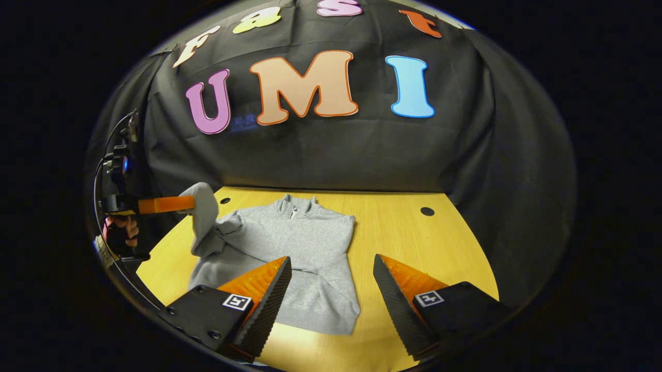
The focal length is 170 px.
pixel <300, 67> distance from lens	16.8 in
pixel <227, 294> or the table at <414, 232> farther away	the table at <414, 232>
distance camera to pixel <401, 121>	20.6 in
nearest to cam (the sweater at <300, 247>|pixel <299, 89>)	the sweater at <300, 247>
depth to pixel <463, 149>	21.3 in
